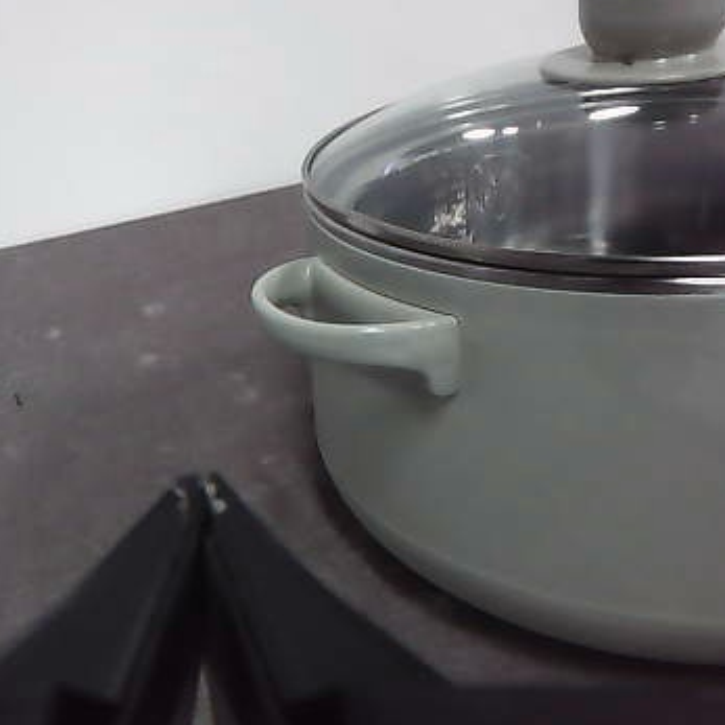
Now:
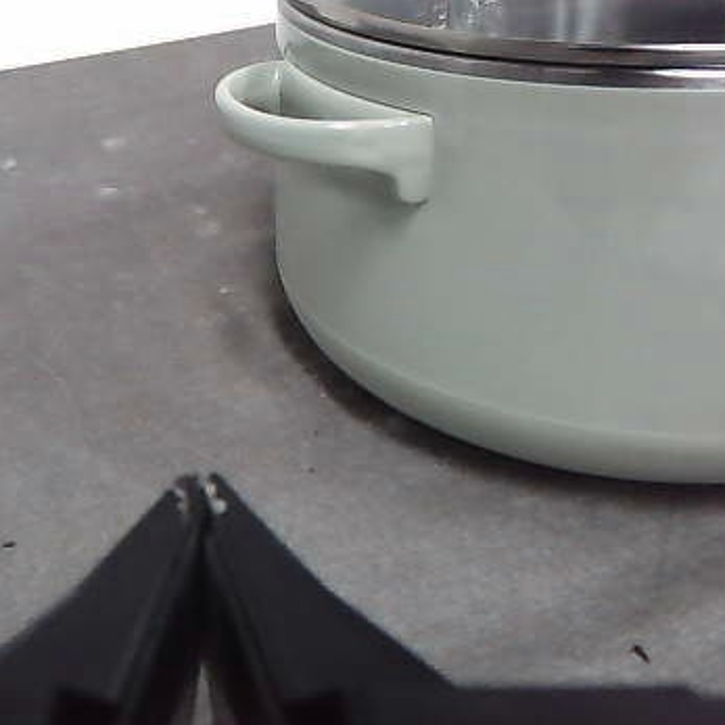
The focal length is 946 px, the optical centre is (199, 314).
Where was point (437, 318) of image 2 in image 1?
[477, 504]
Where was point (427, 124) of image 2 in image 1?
[453, 324]
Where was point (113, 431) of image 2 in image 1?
hidden
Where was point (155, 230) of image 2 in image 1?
[196, 400]
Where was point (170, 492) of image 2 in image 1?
on the gripper
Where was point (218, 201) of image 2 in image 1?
[256, 367]
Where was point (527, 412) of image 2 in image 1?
[574, 597]
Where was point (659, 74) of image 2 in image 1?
[668, 282]
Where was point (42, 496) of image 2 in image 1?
hidden
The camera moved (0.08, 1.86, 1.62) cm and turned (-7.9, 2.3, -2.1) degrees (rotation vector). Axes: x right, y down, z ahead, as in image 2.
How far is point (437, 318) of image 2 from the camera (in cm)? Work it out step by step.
Match in image 1: (477, 504)
Lens distortion: small
Without the rotation = (477, 504) rotated by (7.9, -2.3, 2.1) degrees = (427, 379)
Disparity in y = 379 - 318 = 61 px
Pixels from centre = 379 - 314 = 65 px
Depth = (focal length * move down - pixels from centre * move ahead) / disparity = (946 * 1.86 - 65 * 1.62) / 61 = (1759.56 - 105.3) / 61 = 1654.26 / 61 = 27.1 cm
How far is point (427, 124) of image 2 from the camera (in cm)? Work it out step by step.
Match in image 1: (453, 324)
Lens distortion: small
Without the rotation = (453, 324) rotated by (7.9, -2.3, 2.1) degrees = (416, 202)
Disparity in y = 202 - 124 = 78 px
Pixels from centre = 202 - 314 = -112 px
Depth = (focal length * move down - pixels from centre * move ahead) / disparity = (946 * 1.86 - (-112) * 1.62) / 78 = (1759.56 - (-181.44)) / 78 = 1941 / 78 = 24.9 cm
